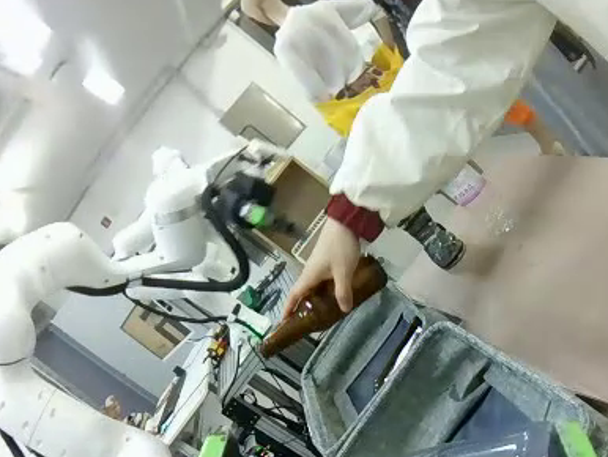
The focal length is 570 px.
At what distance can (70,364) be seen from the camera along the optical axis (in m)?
5.564

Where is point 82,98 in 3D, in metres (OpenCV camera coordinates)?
(-1.650, -0.982, 3.981)

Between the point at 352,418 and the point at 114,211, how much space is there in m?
5.369

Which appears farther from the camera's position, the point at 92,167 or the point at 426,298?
the point at 92,167

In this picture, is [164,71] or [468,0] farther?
[164,71]

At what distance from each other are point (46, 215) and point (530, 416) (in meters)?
5.159

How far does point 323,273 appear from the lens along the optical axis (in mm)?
735

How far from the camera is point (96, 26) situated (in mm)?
3373

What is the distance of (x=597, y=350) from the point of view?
48.5 centimetres

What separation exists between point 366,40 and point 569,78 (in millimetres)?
904

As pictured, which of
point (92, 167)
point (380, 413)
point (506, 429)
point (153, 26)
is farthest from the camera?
point (92, 167)

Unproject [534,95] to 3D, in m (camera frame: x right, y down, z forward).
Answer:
(0.840, -0.513, 1.970)

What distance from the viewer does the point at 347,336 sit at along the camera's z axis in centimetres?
92.0

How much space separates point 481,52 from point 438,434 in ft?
1.460

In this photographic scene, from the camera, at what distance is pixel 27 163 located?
147.93 inches

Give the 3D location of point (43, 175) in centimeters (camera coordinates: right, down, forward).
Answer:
(-207.1, -45.4, 422.5)

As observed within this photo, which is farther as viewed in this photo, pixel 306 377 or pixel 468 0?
pixel 306 377

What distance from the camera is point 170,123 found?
5.744m

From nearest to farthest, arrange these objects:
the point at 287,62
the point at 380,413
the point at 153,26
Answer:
the point at 380,413 → the point at 287,62 → the point at 153,26

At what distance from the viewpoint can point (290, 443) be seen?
2529 millimetres

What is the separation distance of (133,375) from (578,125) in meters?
5.288

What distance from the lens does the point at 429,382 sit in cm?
59.5

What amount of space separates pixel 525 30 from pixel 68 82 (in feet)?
11.728
